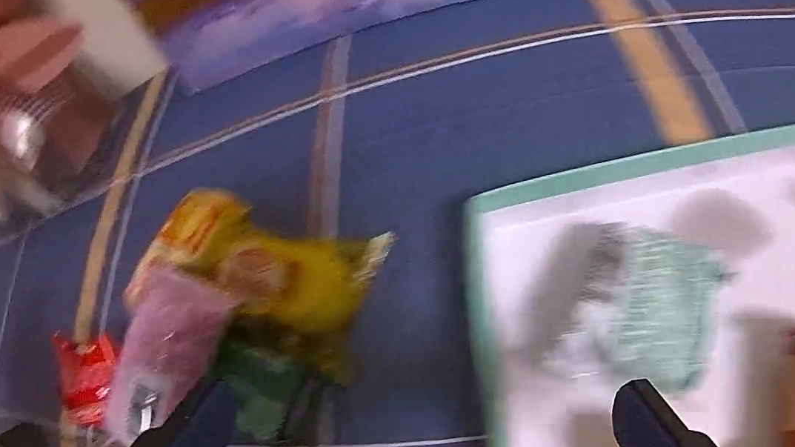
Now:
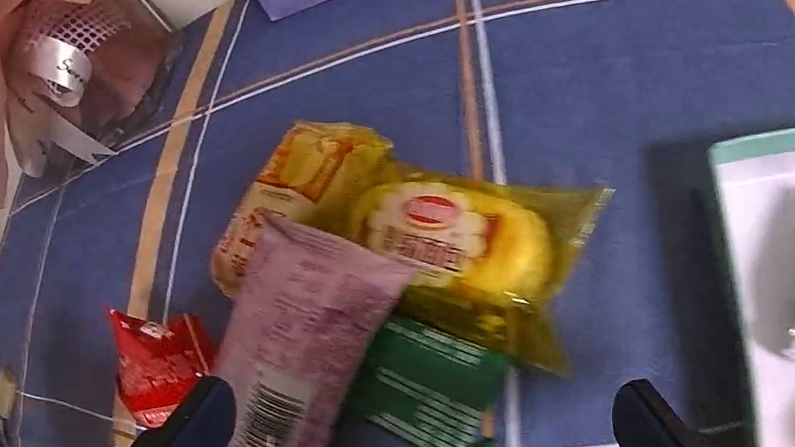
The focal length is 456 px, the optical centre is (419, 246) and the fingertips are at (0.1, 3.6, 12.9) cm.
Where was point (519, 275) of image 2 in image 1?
[311, 307]
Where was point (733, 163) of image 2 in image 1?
[504, 209]
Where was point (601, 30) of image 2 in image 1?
[436, 96]
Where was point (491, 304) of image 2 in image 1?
[295, 329]
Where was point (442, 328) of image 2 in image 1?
[265, 346]
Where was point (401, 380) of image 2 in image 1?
[237, 385]
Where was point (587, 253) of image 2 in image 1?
[380, 290]
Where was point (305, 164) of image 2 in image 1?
[188, 224]
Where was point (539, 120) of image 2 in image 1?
[367, 180]
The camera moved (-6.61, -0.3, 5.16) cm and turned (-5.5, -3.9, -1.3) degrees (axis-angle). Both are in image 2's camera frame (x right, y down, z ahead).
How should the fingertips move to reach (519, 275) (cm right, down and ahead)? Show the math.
Same point in image 1: (311, 307)
Lens distortion: small
Without the rotation = (311, 307) rotated by (5.5, 3.9, 1.3) degrees = (343, 260)
Shift in x = 343 - 519 = -176 px
Pixels from centre = 343 - 419 = -76 px
Depth = (focal length * move right - pixels from centre * move ahead) / shift = (456 * (-6.61) - (-76) * 5.16) / (-176) = (-3014.16 - (-392.16)) / (-176) = -2622 / (-176) = 14.9 cm
Right of the camera = (x - centre x) * depth / focal length = (519 - 419) * 14.9 / 456 = 3.3 cm
Down from the camera = (y - centre y) * depth / focal length = (275 - 246) * 14.9 / 456 = 0.9 cm
From the fingertips = (right, down, depth) - fingertips = (3.3, 0.9, 14.9) - (0.1, 3.6, 12.9) = (3.2, -2.7, 2.0) cm
If I closed now, would that point be between the fingertips? no
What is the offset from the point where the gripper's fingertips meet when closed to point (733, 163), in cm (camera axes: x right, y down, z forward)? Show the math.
Same point in image 1: (504, 209)
Lens distortion: too large to triangulate
Depth: about 14.1 cm
Right of the camera: about 11.9 cm
Down from the camera: about -3.1 cm
From the fingertips = (right, down, depth) - fingertips = (11.9, -3.1, 14.1) - (0.1, 3.6, 12.9) = (11.8, -6.7, 1.2) cm
If I closed now, would that point be between the fingertips? no
